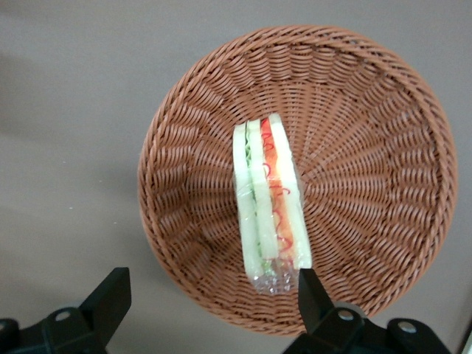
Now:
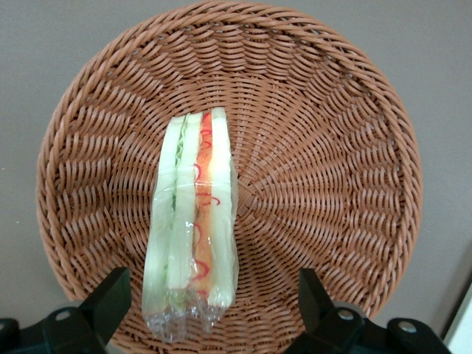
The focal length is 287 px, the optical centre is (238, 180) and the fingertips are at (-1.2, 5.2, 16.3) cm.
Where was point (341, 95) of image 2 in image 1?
[377, 91]
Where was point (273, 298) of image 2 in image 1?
[330, 268]
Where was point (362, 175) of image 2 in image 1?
[400, 157]
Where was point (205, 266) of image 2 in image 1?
[288, 241]
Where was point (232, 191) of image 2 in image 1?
[298, 182]
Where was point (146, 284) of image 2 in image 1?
[247, 257]
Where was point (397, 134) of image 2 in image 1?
[431, 120]
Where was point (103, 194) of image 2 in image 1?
[183, 193]
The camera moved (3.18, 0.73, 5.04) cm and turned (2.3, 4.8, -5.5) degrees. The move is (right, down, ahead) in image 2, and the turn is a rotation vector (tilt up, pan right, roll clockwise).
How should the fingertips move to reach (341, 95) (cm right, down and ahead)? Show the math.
Match in image 1: (377, 91)
Lens distortion: small
Corrected for the turn = (377, 91) rotated by (-2.3, -4.8, 5.5) degrees = (354, 118)
Shift in y = 118 - 95 = 23 px
Pixels from centre = 118 - 180 = -62 px
Depth = (focal length · move down - pixels from centre · move ahead) / shift = (287 · 0.73 - (-62) · 5.04) / 23 = (209.51 - (-312.48)) / 23 = 521.99 / 23 = 22.7 cm
Right of the camera ≈ 8.3 cm
Down from the camera ≈ -6.8 cm
From the fingertips = (right, down, depth) - fingertips = (8.3, -6.8, 22.7) - (-1.2, 5.2, 16.3) = (9.5, -12.0, 6.4) cm
Between the fingers? no
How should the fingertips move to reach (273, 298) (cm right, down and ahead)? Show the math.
Match in image 1: (330, 268)
Lens distortion: small
Corrected for the turn = (330, 268) rotated by (-2.3, -4.8, 5.5) degrees = (296, 286)
Shift in x = 296 - 273 = 23 px
Pixels from centre = 296 - 238 = 58 px
Depth = (focal length · move right - pixels from centre · move ahead) / shift = (287 · 3.18 - 58 · 5.04) / 23 = (912.66 - 292.32) / 23 = 620.34 / 23 = 27.0 cm
Right of the camera = (x - centre x) · depth / focal length = (273 - 238) · 27.0 / 287 = 3.3 cm
Down from the camera = (y - centre y) · depth / focal length = (298 - 180) · 27.0 / 287 = 11.1 cm
From the fingertips = (right, down, depth) - fingertips = (3.3, 11.1, 27.0) - (-1.2, 5.2, 16.3) = (4.5, 5.9, 10.7) cm
Between the fingers? no
